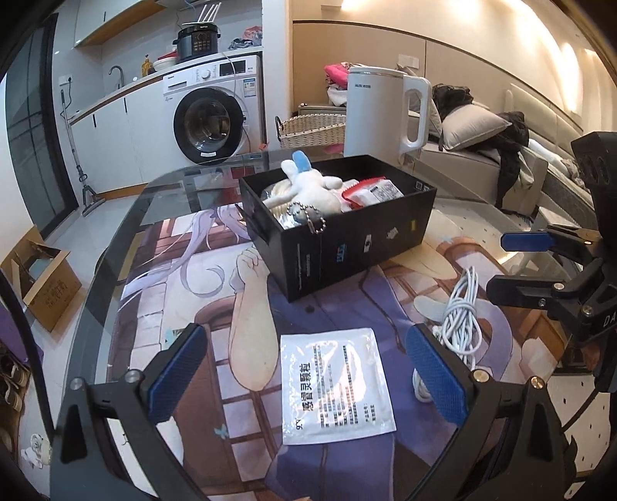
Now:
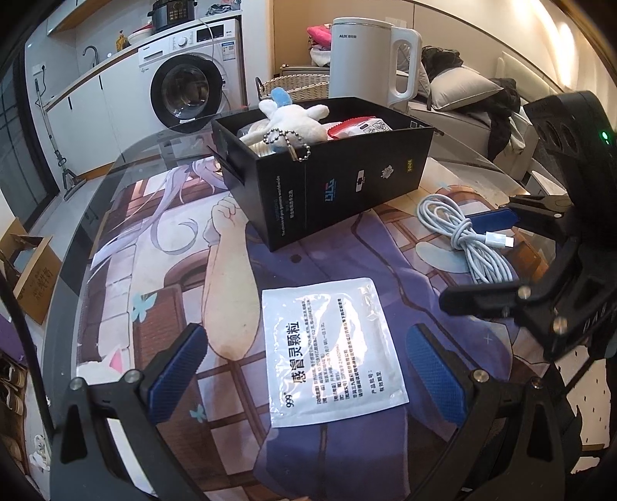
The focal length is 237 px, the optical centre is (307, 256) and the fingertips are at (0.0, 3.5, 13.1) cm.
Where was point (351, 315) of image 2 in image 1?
[353, 359]
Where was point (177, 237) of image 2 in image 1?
[205, 282]
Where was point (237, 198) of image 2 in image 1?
[260, 250]
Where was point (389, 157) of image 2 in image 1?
[394, 220]
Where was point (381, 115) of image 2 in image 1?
[390, 176]
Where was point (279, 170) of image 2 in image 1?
[299, 238]
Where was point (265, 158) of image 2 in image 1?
[288, 230]
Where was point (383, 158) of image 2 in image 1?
[389, 222]
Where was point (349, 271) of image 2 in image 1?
[354, 322]
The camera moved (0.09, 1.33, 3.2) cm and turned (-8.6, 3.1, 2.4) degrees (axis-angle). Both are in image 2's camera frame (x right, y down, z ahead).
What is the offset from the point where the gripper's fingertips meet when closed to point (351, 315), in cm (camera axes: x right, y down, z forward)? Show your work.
Same point in image 1: (353, 359)
Lens distortion: too large to triangulate
Depth ≈ 13.5 cm
Right of the camera ≈ 2.6 cm
Down from the camera ≈ 3.5 cm
From the fingertips = (right, down, depth) − fingertips = (2.6, 3.5, 13.5) − (0.0, 3.5, 13.1) = (2.6, 0.0, 0.4) cm
Between the fingers? maybe
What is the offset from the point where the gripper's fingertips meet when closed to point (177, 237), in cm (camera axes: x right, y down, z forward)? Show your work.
Same point in image 1: (205, 282)
Lens distortion: too large to triangulate
Depth ≈ 18.5 cm
Right of the camera ≈ -11.4 cm
Down from the camera ≈ -1.6 cm
From the fingertips = (right, down, depth) − fingertips = (-11.4, -1.6, 18.5) − (0.0, 3.5, 13.1) = (-11.4, -5.1, 5.4) cm
Between the fingers? no
